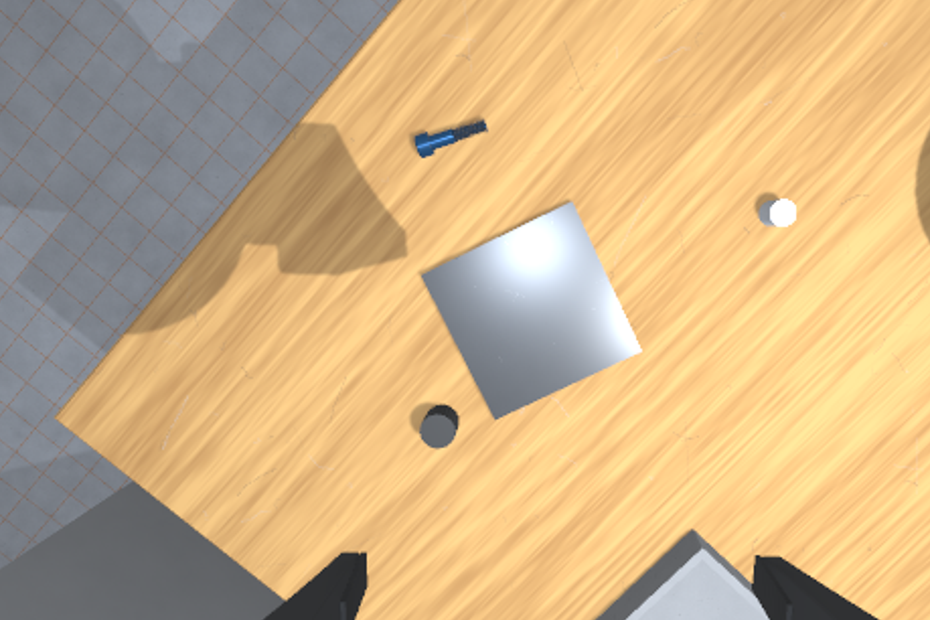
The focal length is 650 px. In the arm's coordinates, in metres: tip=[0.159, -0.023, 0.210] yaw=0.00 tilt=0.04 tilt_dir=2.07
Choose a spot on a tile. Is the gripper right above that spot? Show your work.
Tile: pixel (531, 311)
Going straight down, the gripper lands at: (540, 335)
Error right in the picture ~ -0.006 m
Error up in the picture ~ 0.014 m
Picture right, in the arm's axes = (cos(yaw), sin(yaw)) = (cos(0.00), sin(0.00)) = (1.000, 0.000)
Picture up, in the arm's axes = (-sin(yaw), cos(yaw)) = (0.000, 1.000)
Move = error right * picture right + error up * picture up = -0.006 * (1.000, 0.000) + 0.014 * (0.000, 1.000) = (-0.006, 0.014) m
New position = tip + move = (0.159, -0.023) + (-0.006, 0.014) = (0.153, -0.009) m
Distance to move = sqrt((-0.006)**2 + 0.014**2) = 0.015 m
Lined up (within 0.02 m)? 0.015 < 0.02, so yes
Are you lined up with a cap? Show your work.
Cap: pixel (440, 426)
Going straight down, the gripper lands at: (540, 335)
Error right in the picture ~ -0.056 m
Error up in the picture ~ -0.051 m
Picture right, in the arm's axes = (cos(yaw), sin(yaw)) = (cos(0.00), sin(0.00)) = (1.000, 0.000)
Picture up, in the arm's axes = (-sin(yaw), cos(yaw)) = (0.000, 1.000)
Move = error right * picture right + error up * picture up = -0.056 * (1.000, 0.000) + (-0.051) * (0.000, 1.000) = (-0.056, -0.051) m
New position = tip + move = (0.159, -0.023) + (-0.056, -0.051) = (0.103, -0.074) m
Distance to move = sqrt((-0.056)**2 + (-0.051)**2) = 0.076 m
Lined up (within 0.02 m)? 0.076 >= 0.02, so no
